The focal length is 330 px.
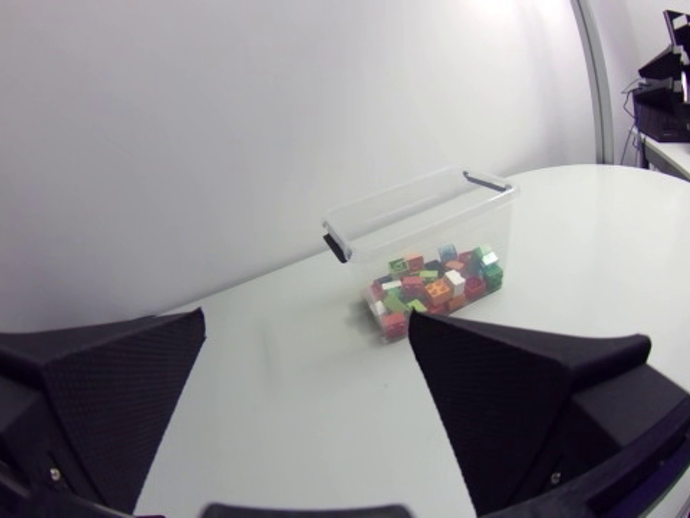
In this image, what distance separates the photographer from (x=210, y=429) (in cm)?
40.2

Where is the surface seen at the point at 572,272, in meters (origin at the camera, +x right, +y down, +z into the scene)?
(0.412, 0.032, 0.483)

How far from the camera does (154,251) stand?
2.265 ft

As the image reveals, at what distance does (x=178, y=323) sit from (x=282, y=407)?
39.4 cm

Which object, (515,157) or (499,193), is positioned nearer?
(499,193)

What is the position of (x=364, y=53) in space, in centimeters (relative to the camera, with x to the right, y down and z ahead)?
(6.0, -49.1, 67.6)

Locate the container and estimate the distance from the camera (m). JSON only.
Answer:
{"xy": [436, 202], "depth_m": 0.585}

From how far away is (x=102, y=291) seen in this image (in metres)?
0.68

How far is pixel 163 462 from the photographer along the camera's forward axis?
0.35 metres

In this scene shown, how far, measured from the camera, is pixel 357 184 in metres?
0.80

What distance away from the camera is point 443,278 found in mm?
459

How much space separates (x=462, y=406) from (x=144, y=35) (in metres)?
0.81

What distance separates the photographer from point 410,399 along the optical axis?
1.276 feet

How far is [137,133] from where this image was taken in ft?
1.89

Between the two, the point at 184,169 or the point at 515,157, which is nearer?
the point at 184,169

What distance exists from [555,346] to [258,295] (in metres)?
0.70

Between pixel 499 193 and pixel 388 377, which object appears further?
pixel 499 193

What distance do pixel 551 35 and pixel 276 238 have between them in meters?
1.24
